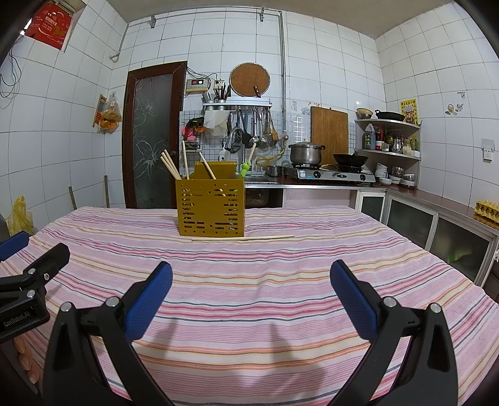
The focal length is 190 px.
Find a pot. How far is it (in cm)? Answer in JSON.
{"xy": [306, 153], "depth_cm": 132.9}
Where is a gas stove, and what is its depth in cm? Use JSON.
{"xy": [335, 174], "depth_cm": 129.0}
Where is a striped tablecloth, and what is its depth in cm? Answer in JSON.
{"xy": [249, 281], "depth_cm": 26.7}
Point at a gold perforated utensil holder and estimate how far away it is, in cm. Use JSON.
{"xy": [210, 208], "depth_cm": 40.9}
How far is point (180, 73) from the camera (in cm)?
142.0
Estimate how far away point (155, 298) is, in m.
0.078
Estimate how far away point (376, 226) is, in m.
0.427
